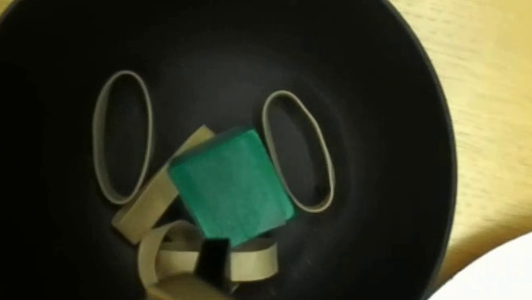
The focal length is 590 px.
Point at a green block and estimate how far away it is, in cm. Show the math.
Location: (225, 179)
Opposite edges: (207, 142), (255, 237)
Apparent size = √((255 - 207)² + (237 - 142)²) = 106 px
Physical size ≈ 4.2 cm
Distance from the camera = focal length · physical size / apparent size = 590 · 4.2 / 106 = 23.4 cm
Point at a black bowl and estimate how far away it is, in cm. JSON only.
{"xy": [210, 5], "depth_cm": 23.5}
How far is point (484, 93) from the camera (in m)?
0.265
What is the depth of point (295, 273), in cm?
26.0
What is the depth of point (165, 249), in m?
0.248
